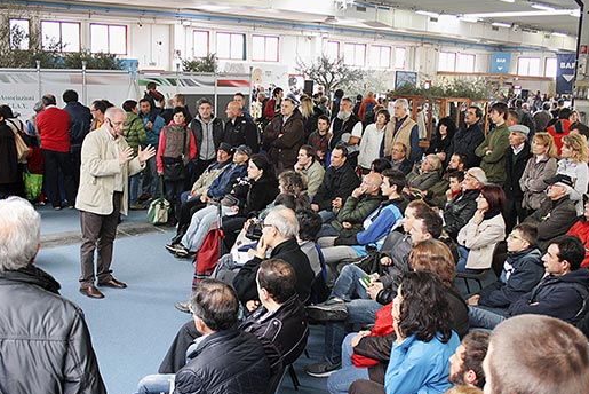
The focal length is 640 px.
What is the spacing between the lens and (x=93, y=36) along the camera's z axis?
18.3 meters

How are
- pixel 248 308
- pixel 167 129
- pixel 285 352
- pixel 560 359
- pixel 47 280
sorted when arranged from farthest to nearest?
pixel 167 129 > pixel 248 308 > pixel 285 352 > pixel 47 280 > pixel 560 359

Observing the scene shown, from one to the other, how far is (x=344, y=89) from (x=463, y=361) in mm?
12159

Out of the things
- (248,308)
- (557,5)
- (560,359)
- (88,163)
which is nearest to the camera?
(560,359)

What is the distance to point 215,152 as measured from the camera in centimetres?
826

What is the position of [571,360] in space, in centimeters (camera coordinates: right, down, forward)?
(59, 35, 135)

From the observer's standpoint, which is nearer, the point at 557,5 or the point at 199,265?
the point at 199,265

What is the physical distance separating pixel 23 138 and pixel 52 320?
22.9ft

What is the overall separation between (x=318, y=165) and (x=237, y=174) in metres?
0.93

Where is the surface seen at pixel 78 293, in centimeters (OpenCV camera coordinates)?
(-184, 82, 547)

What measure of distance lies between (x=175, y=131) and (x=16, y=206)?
578 centimetres

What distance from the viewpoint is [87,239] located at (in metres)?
5.31

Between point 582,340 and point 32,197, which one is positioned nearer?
point 582,340

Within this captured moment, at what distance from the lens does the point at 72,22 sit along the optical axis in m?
17.6

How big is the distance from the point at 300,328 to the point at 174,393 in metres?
0.87

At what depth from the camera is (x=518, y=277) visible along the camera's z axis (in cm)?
419

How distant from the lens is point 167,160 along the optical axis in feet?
25.6

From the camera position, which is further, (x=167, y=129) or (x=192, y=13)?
(x=192, y=13)

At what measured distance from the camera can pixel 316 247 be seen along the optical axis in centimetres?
450

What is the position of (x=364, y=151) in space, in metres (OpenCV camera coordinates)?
(0.90, -0.58, 8.31)

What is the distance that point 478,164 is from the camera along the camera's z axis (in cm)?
738

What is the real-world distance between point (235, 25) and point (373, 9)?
4715 millimetres

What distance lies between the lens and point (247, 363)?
2.59m
